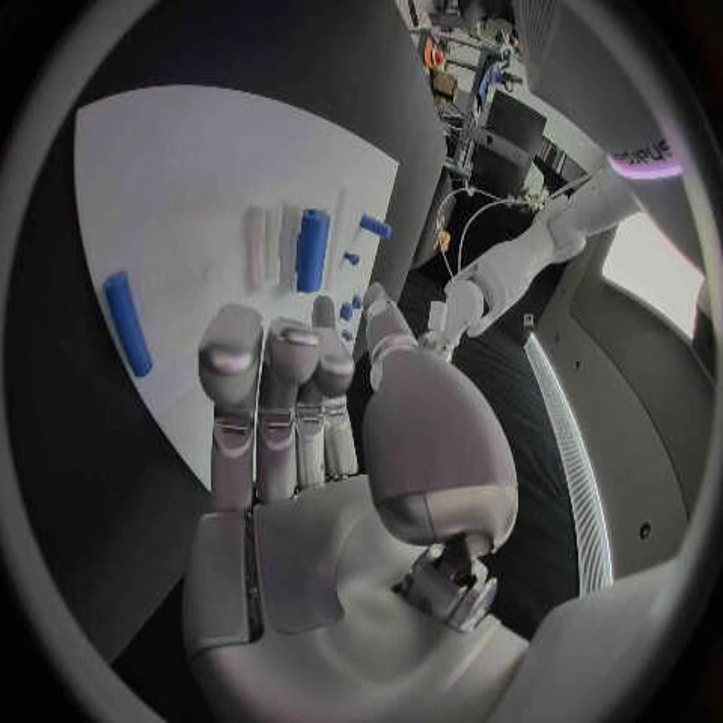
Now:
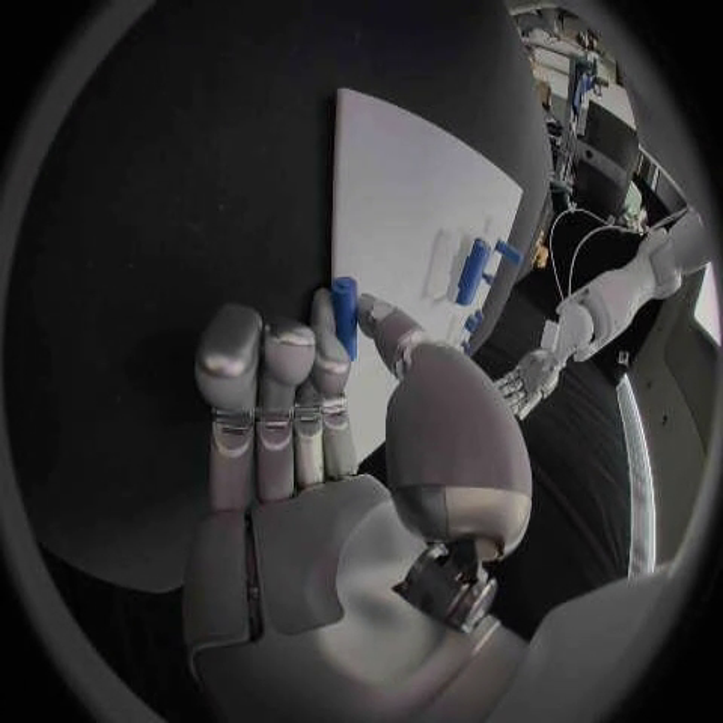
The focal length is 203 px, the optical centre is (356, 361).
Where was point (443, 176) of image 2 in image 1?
[244, 146]
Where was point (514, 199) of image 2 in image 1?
[388, 173]
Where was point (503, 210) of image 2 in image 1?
[369, 183]
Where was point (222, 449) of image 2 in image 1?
moved
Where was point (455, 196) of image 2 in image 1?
[273, 167]
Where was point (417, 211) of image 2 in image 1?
[206, 196]
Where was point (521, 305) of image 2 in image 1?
[425, 286]
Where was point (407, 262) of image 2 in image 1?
[207, 261]
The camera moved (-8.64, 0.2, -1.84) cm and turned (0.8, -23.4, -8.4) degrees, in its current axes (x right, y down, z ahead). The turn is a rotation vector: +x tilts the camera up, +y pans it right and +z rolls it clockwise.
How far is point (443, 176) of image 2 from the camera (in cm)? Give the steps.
In image 1: (244, 146)
Lens distortion: too large to triangulate
Estimated depth ≈ 13.3 cm
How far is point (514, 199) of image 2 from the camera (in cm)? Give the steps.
In image 1: (388, 173)
Lens distortion: too large to triangulate
Estimated depth ≈ 24.4 cm
